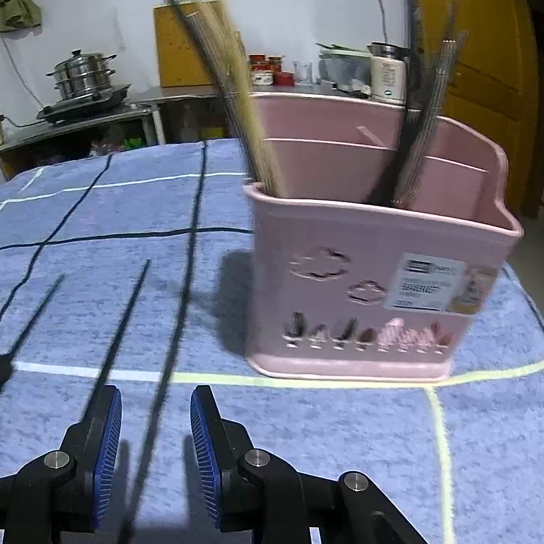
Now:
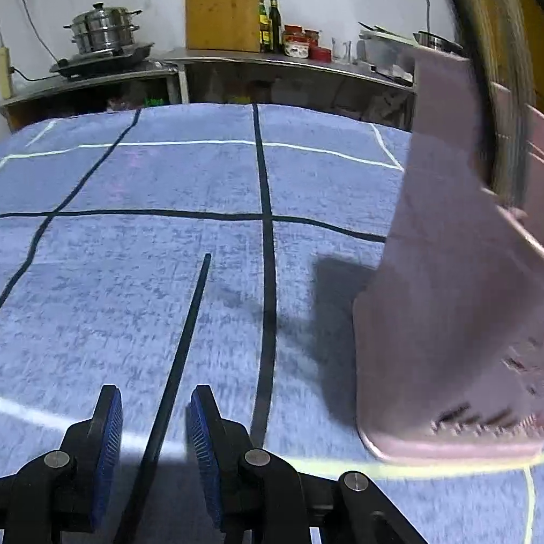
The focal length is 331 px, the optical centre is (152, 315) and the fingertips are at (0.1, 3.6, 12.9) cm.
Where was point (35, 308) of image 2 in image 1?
[32, 305]
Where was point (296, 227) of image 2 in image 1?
[214, 234]
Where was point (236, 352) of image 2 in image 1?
[160, 316]
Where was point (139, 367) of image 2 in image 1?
[98, 331]
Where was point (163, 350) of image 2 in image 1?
[114, 320]
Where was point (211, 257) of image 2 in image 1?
[150, 261]
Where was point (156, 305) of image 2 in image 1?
[111, 294]
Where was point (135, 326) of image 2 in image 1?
[97, 308]
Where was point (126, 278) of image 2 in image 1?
[93, 281]
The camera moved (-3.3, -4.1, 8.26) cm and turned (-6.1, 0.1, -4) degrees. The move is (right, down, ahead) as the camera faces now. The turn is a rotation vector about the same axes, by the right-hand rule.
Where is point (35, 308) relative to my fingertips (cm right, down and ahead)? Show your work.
Match in image 1: (32, 305)
Lens distortion: small
With the camera's turn undone = (32, 305) rotated by (6.1, -0.1, 4) degrees = (32, 261)
Parallax in y = 261 - 308 = -47 px
Pixels from centre = 261 - 315 = -54 px
Depth = (focal length · move down - pixels from centre · move ahead) / parallax = (331 · (-4.1) - (-54) · 8.26) / (-47) = (-1357.1 - (-446.04)) / (-47) = -911.06 / (-47) = 19.4 cm
Right of the camera ≈ -7.2 cm
Down from the camera ≈ -0.4 cm
Offset = (right, down, depth) - fingertips = (-7.2, -0.4, 19.4) - (0.1, 3.6, 12.9) = (-7.3, -4.0, 6.5) cm
Between the fingers? no
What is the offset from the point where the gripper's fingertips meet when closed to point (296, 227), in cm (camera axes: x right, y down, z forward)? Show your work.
Match in image 1: (214, 234)
Lens distortion: too large to triangulate
Estimated depth ≈ 19.8 cm
Right of the camera ≈ 9.4 cm
Down from the camera ≈ -5.8 cm
Offset = (right, down, depth) - fingertips = (9.4, -5.8, 19.8) - (0.1, 3.6, 12.9) = (9.3, -9.4, 6.9) cm
Between the fingers? no
